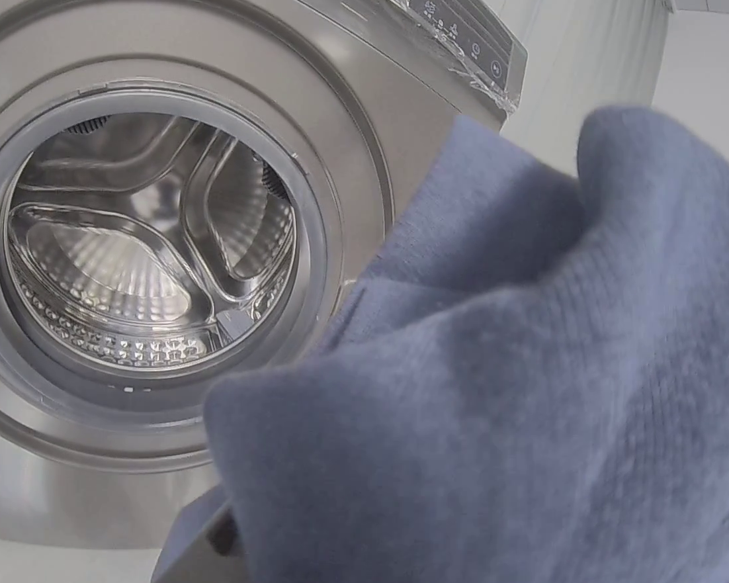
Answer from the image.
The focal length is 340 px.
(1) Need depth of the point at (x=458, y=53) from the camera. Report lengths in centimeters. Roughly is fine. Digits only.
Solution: 26
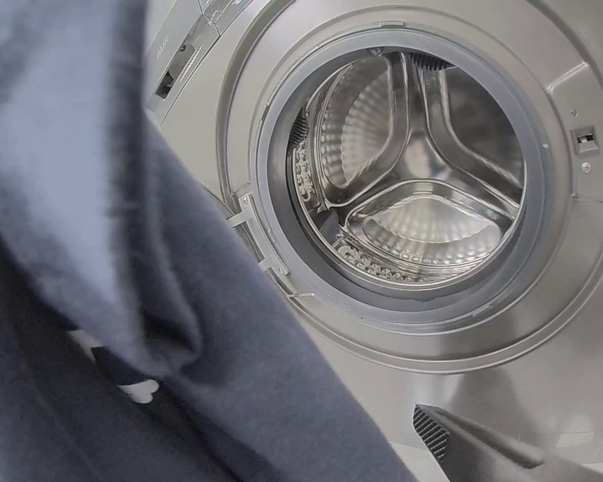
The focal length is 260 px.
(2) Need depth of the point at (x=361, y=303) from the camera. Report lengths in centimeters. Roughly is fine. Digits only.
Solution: 33
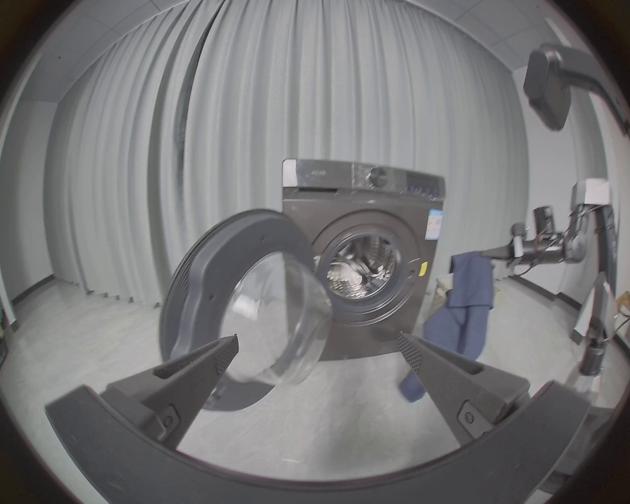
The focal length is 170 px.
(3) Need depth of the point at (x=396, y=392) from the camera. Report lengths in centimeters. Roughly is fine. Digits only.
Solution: 54
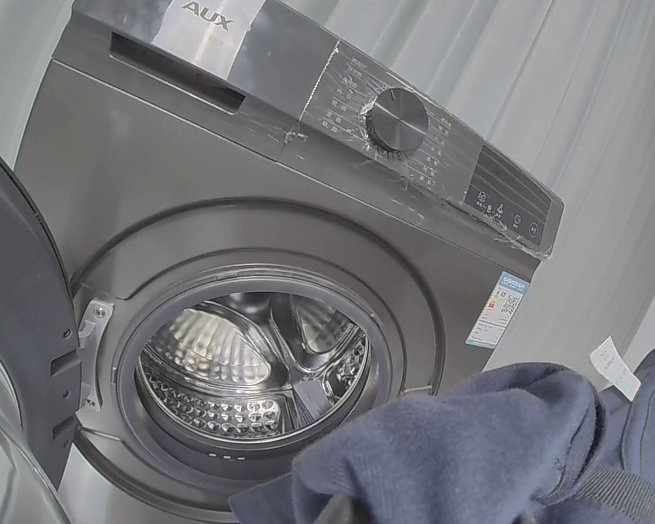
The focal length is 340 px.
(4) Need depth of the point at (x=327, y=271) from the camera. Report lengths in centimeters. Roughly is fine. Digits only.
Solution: 35
